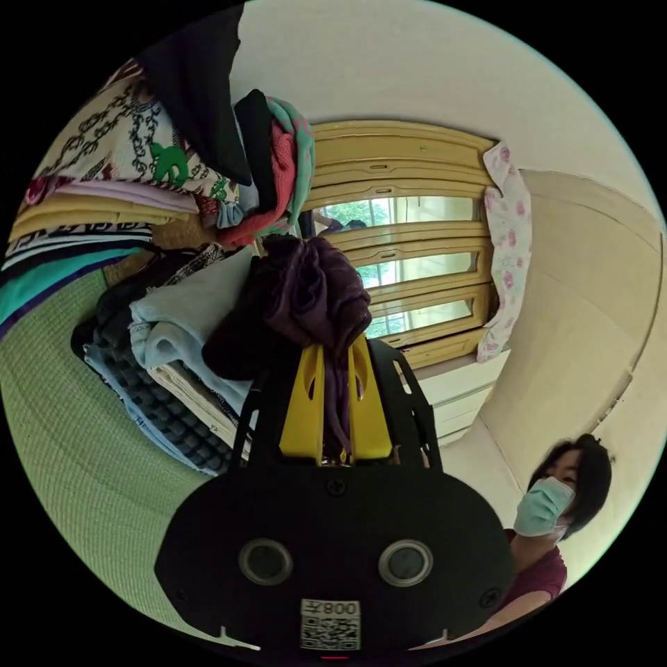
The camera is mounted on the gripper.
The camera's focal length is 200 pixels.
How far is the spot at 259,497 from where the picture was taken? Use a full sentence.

The camera is separated from the spot at 259,497 by 0.043 m.

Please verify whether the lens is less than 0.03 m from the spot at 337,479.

no

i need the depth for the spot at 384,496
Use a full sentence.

In camera coordinates, the spot at 384,496 has a depth of 0.044 m.

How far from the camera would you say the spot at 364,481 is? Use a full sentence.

The camera is separated from the spot at 364,481 by 0.047 m.

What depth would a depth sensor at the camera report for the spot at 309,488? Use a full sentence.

Looking through the camera, the spot at 309,488 is about 0.046 m away.

